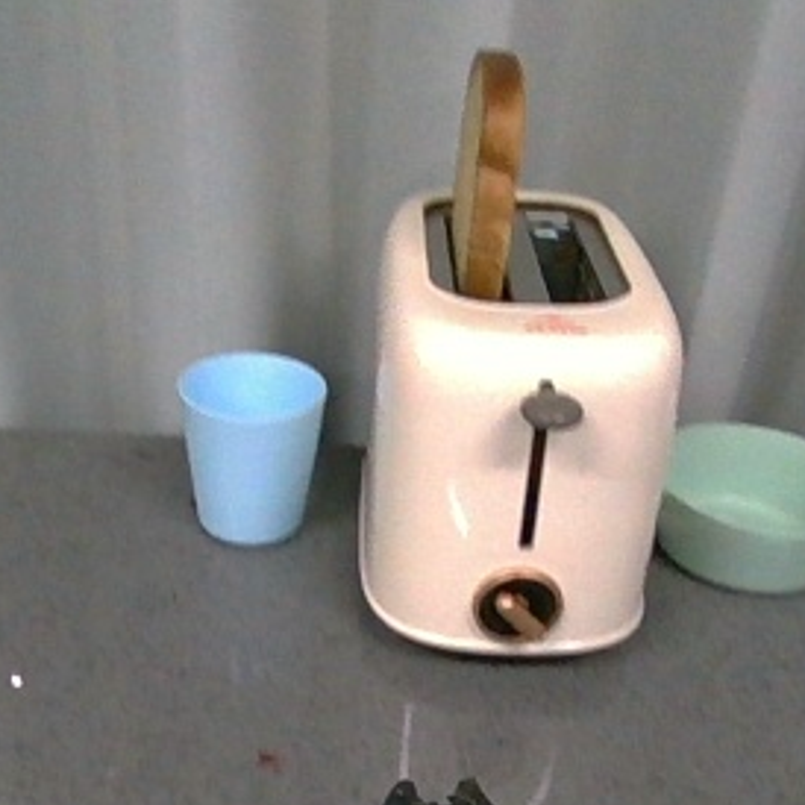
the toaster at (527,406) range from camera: 457 mm
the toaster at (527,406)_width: 127 mm
